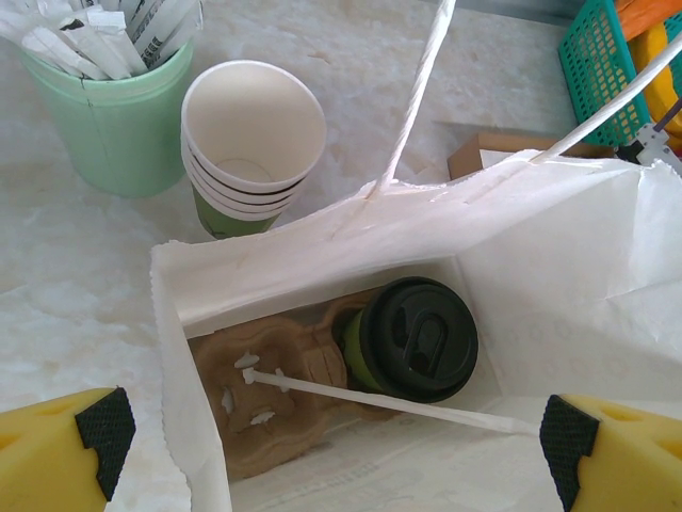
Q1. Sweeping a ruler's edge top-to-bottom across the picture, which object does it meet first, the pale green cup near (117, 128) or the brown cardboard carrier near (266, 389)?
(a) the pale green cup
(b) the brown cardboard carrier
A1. (a)

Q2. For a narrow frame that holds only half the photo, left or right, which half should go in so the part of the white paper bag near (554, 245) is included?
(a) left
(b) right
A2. (b)

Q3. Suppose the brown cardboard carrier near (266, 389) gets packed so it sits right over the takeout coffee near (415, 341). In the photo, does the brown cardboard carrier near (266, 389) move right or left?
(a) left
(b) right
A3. (b)

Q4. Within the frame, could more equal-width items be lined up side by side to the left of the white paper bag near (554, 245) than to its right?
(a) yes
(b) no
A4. (a)

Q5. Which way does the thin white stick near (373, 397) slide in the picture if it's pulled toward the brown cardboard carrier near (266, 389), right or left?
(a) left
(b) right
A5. (a)

